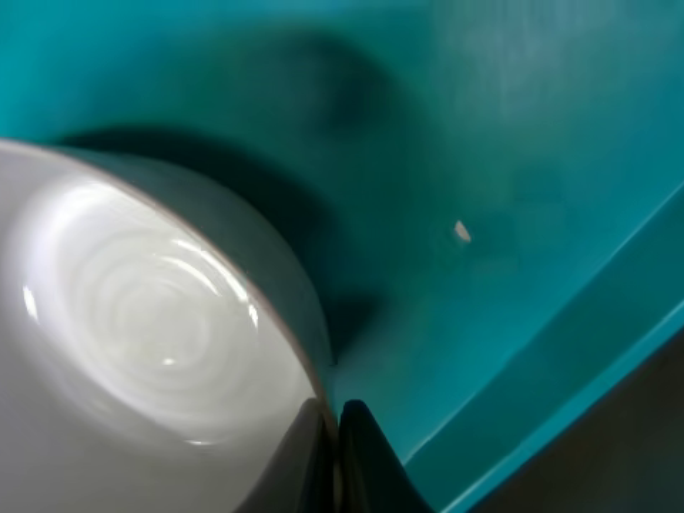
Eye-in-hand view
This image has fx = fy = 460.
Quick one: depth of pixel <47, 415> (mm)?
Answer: Roughly 130 millimetres
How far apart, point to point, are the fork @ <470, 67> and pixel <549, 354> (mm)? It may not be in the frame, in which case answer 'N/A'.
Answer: N/A
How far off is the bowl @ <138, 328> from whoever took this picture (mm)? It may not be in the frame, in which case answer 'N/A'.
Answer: Roughly 131 millimetres
